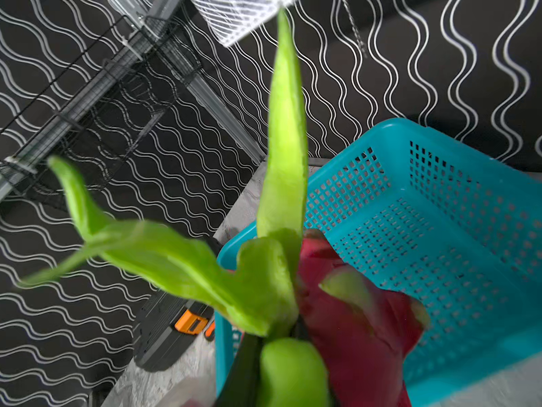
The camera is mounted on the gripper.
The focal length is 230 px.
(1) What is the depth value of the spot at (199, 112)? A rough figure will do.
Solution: The depth is 64 cm.
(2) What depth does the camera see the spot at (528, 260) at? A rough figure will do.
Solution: Maybe 20 cm.
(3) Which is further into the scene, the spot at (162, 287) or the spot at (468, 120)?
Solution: the spot at (468, 120)
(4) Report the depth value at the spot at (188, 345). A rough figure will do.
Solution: Somewhere near 46 cm.
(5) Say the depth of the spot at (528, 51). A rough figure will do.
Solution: Looks like 21 cm.
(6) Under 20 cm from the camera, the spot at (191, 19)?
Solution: Nope.
